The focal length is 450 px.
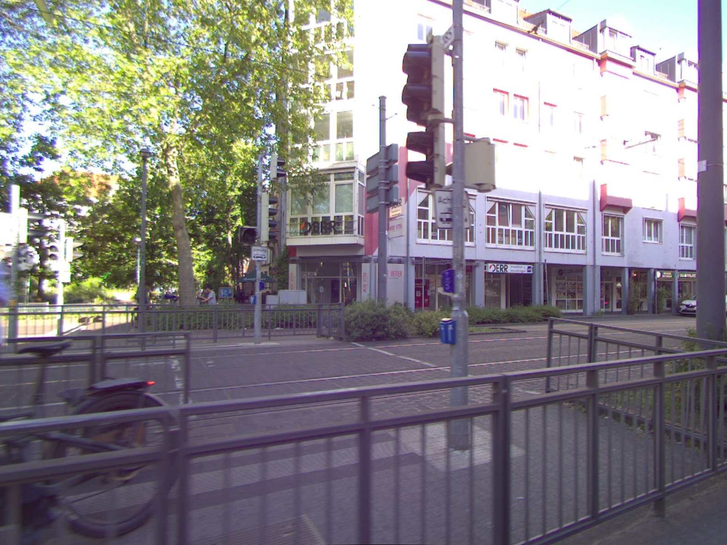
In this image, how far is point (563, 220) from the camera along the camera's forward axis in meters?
29.3

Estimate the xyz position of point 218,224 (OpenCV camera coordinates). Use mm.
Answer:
(-11603, -3704, 36567)

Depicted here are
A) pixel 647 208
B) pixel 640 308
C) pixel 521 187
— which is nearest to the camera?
pixel 521 187

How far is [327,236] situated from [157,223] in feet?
46.8

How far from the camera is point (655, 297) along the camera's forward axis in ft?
97.1

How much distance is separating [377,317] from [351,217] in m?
9.67

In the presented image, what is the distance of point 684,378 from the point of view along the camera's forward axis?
4.85 meters

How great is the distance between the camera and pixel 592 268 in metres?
27.4

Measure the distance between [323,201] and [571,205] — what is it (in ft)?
51.1

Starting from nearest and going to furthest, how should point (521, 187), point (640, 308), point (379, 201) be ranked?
1. point (379, 201)
2. point (521, 187)
3. point (640, 308)

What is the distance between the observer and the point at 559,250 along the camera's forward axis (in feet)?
86.1

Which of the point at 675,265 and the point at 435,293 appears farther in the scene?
the point at 675,265

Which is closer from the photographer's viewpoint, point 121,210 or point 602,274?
point 121,210

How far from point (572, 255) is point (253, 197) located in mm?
26261

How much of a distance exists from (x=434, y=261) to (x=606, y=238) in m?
12.0

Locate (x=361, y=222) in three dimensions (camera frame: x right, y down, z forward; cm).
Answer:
(-5, -224, 2105)

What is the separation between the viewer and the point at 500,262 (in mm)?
28091

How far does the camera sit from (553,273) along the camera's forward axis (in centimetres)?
2996

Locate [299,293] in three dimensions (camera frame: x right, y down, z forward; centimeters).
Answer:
(-274, 88, 1929)

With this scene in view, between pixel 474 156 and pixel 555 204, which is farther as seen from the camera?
pixel 555 204

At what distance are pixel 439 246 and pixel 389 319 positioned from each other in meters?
11.6

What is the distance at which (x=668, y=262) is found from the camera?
102 feet

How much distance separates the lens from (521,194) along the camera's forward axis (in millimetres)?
25076
